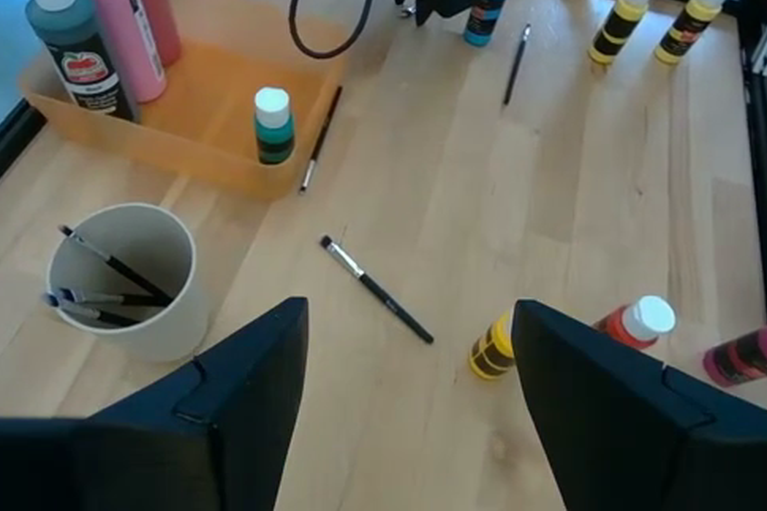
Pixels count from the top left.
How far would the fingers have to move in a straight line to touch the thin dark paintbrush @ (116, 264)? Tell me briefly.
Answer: Around 0.289 m, I'd say.
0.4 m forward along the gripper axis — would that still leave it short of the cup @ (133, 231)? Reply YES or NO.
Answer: NO
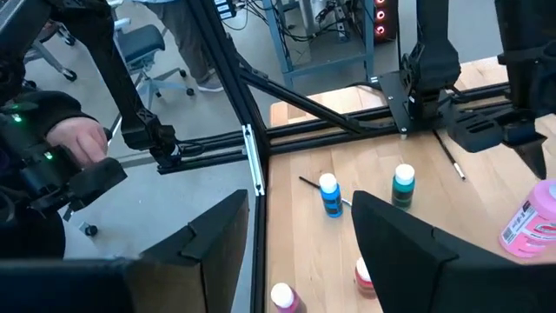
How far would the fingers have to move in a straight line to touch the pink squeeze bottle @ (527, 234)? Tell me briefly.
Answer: Around 0.420 m, I'd say.
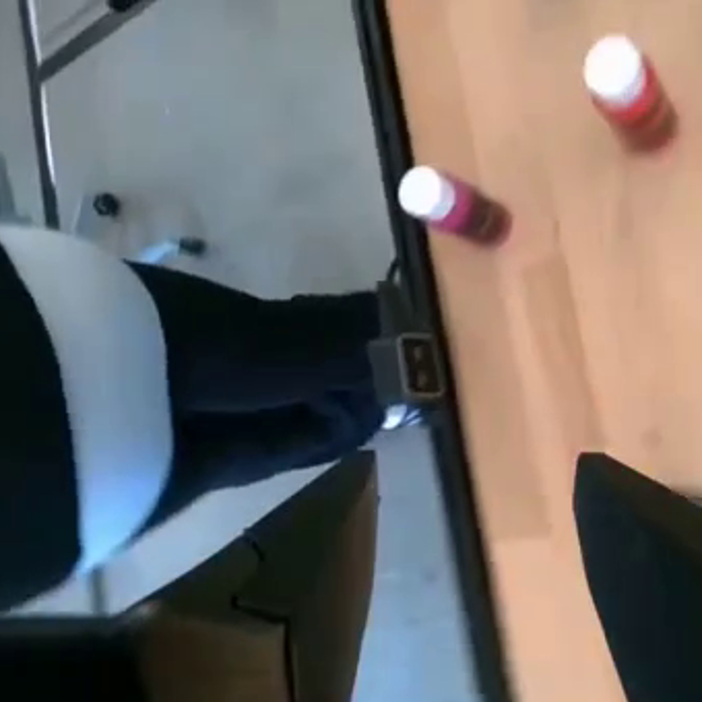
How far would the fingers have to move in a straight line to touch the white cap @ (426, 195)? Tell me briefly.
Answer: Around 0.295 m, I'd say.
